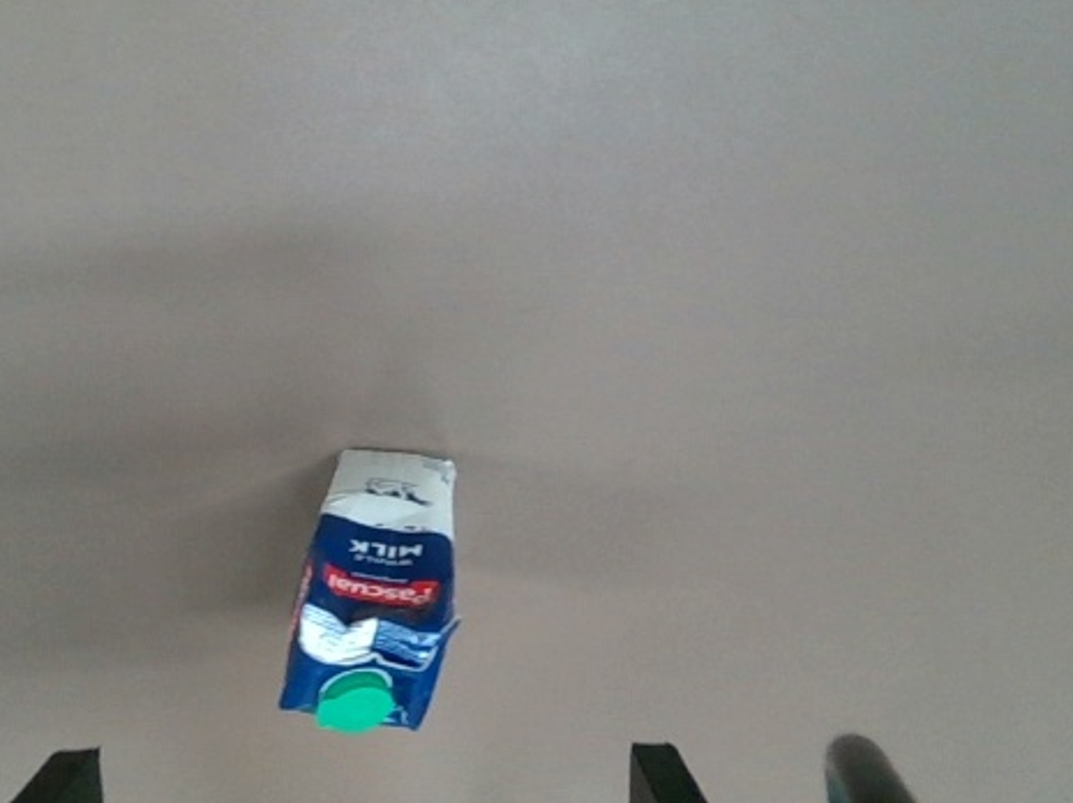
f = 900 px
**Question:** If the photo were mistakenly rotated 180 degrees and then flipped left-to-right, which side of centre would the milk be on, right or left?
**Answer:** Left.

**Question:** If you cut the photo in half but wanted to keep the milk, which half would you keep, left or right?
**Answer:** Left.

